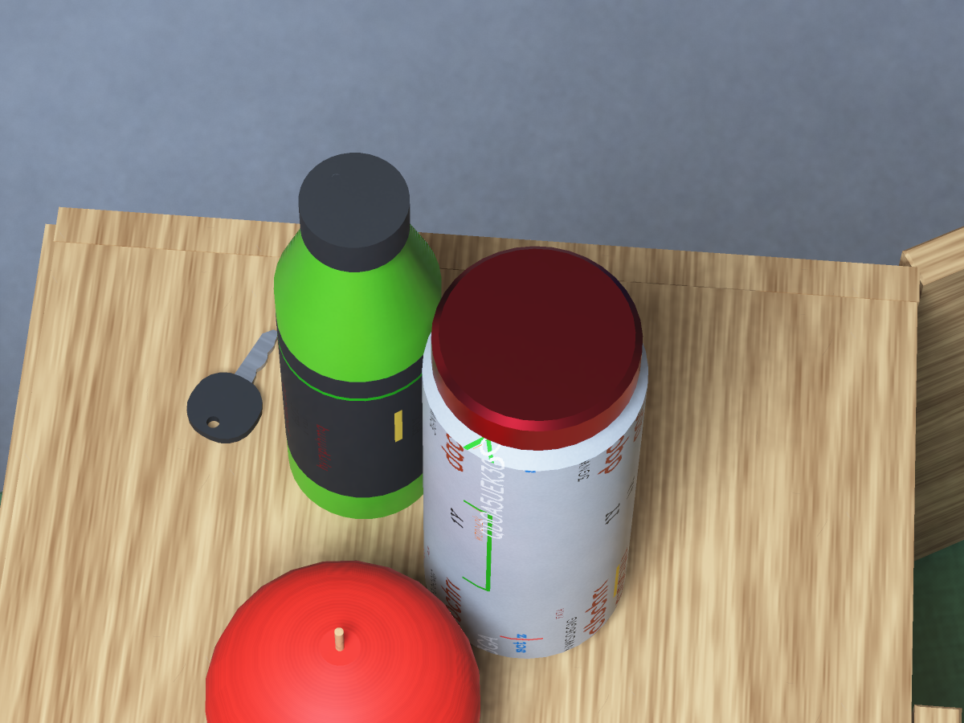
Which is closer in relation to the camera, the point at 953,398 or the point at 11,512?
the point at 11,512

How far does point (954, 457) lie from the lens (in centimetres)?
120.6

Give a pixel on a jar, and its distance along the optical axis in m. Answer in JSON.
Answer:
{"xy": [531, 448], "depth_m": 0.885}

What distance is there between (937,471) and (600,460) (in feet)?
1.112

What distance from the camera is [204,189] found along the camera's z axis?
2.217m

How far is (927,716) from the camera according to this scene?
99.8 centimetres

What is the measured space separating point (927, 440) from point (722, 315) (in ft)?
0.489

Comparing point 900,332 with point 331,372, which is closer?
point 331,372

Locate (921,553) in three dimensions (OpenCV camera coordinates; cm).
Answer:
(16.6, 7.3, 127.4)

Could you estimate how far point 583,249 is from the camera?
1073 mm

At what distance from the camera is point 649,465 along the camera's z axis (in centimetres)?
103.7

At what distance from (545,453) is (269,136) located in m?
1.368

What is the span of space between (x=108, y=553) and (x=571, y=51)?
1292 mm

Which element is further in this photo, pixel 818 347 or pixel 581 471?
pixel 818 347

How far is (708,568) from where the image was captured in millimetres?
1020

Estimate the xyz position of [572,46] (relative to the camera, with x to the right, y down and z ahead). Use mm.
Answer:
(61, -212, 2274)

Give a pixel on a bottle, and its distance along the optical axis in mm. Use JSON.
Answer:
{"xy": [355, 338], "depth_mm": 932}

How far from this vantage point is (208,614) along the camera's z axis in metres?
1.011

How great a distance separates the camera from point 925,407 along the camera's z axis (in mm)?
1155
